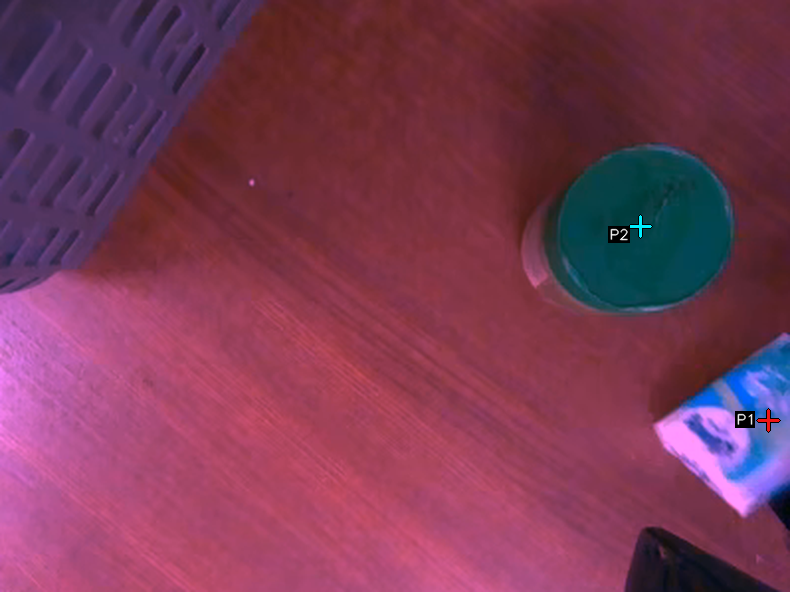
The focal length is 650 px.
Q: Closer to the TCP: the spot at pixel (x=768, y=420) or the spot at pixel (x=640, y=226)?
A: The spot at pixel (x=640, y=226)
